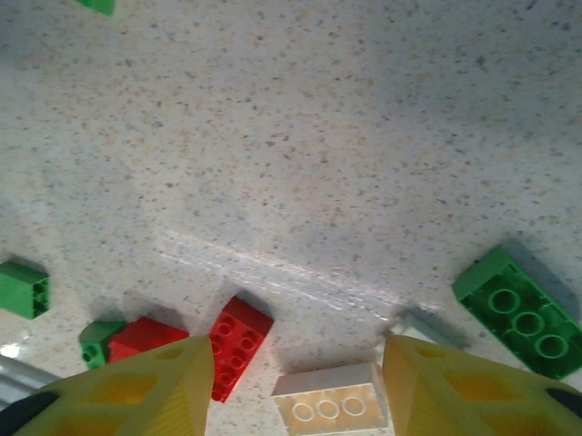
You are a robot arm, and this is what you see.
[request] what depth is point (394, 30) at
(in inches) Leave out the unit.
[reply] 6.7
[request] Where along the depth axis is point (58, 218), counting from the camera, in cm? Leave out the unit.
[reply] 25.0
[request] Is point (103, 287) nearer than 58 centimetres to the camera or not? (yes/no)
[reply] yes
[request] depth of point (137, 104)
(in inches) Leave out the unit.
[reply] 8.4
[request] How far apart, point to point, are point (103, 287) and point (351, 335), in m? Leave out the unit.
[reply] 0.179
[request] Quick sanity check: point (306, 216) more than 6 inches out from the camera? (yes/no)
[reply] yes
